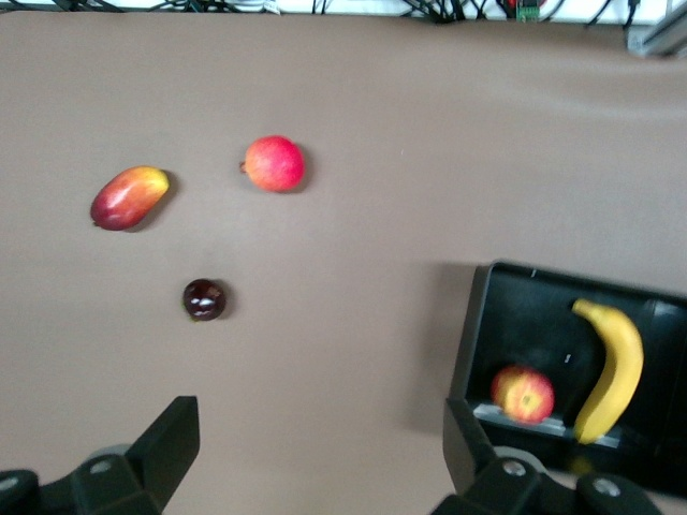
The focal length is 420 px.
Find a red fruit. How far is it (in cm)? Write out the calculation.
Pixel: (275, 165)
Endpoints: (253, 142), (295, 185)
Span in pixels = sqrt((295 - 253)^2 + (185 - 142)^2) = 60 px
Real span ≈ 7.7 cm
Depth = focal length * real span / span in pixels = 420 * 7.7 / 60 = 53.9 cm
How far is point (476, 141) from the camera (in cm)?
58.1
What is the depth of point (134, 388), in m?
0.638
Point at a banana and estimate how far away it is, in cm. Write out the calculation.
Pixel: (612, 394)
Endpoints: (607, 306), (608, 429)
Span in pixels = sqrt((608 - 607)^2 + (429 - 306)^2) = 123 px
Real span ≈ 16.6 cm
Depth = focal length * real span / span in pixels = 420 * 16.6 / 123 = 56.7 cm
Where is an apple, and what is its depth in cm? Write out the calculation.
Pixel: (521, 391)
Endpoints: (511, 418), (535, 370)
Span in pixels = sqrt((535 - 511)^2 + (418 - 370)^2) = 54 px
Real span ≈ 7.0 cm
Depth = focal length * real span / span in pixels = 420 * 7.0 / 54 = 54.4 cm
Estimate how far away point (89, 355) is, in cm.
64.1
